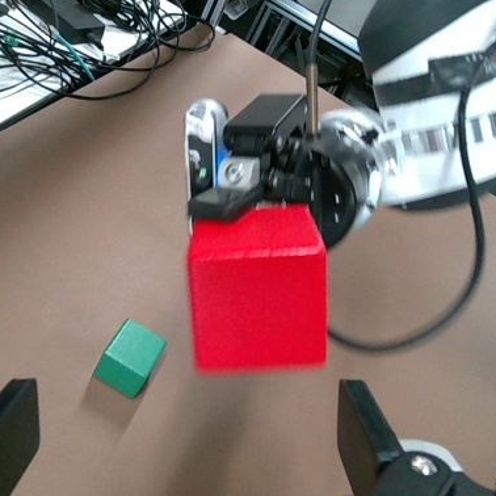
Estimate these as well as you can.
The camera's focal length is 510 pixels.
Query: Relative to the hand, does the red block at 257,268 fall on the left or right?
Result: right
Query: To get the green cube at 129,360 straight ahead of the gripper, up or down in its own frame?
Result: down
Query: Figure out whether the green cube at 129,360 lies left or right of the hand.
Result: left
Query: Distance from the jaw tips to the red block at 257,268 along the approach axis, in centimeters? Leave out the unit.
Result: 9.6
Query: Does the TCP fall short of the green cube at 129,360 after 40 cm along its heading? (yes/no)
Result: no
